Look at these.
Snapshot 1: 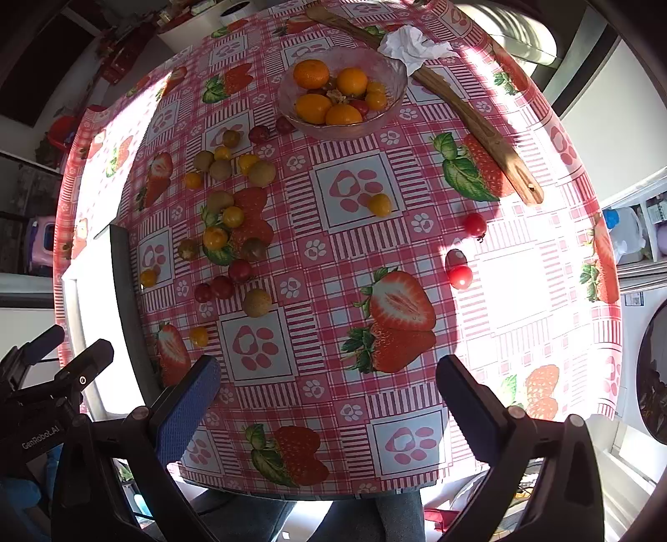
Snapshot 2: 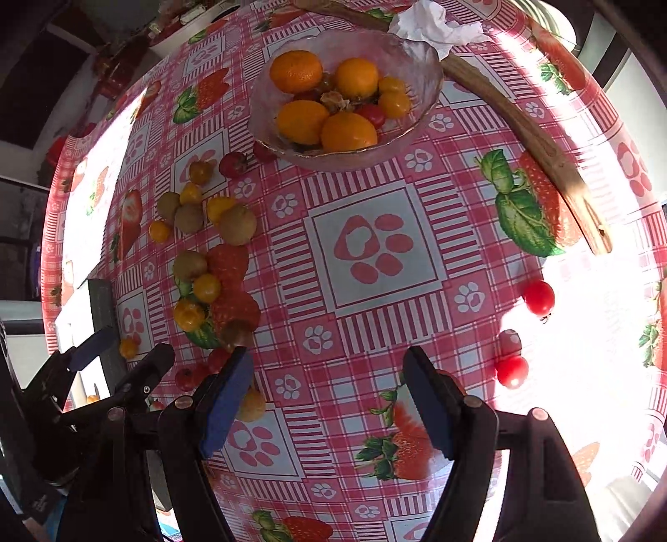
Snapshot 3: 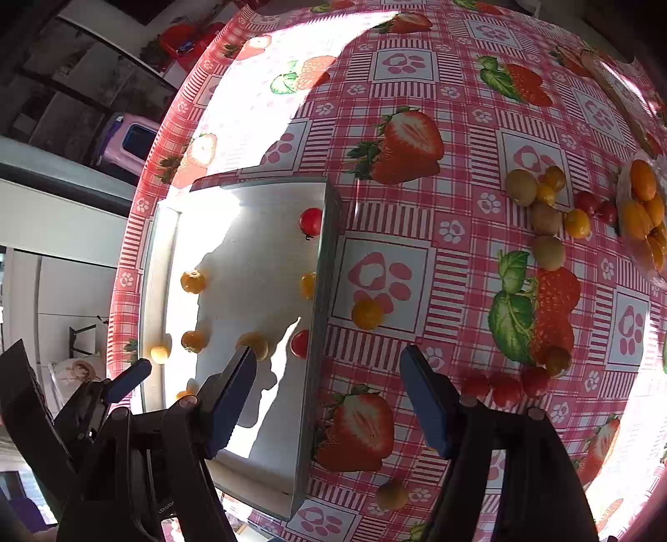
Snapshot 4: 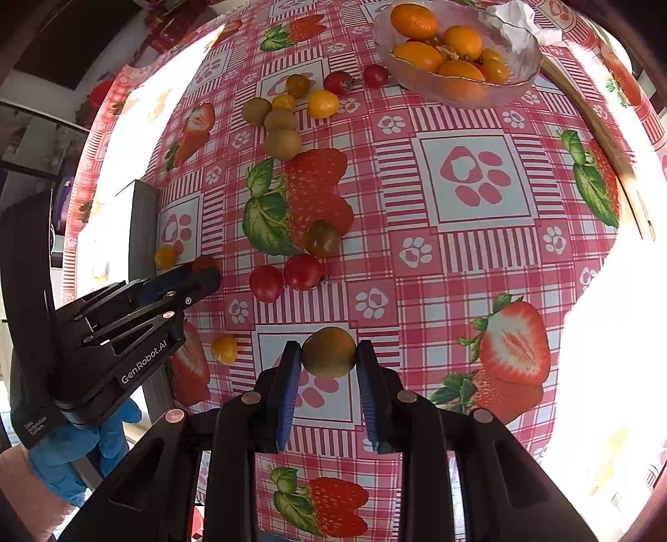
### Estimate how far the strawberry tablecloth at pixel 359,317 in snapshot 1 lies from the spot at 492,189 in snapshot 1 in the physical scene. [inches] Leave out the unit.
7.0

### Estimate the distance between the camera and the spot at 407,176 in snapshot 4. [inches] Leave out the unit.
5.8

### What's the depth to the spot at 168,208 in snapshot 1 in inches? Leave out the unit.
10.5

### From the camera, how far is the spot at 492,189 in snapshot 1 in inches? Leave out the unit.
7.7

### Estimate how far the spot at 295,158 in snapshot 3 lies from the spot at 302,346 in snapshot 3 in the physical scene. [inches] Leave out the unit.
6.7

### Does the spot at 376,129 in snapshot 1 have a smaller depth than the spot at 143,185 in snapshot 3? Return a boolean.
True

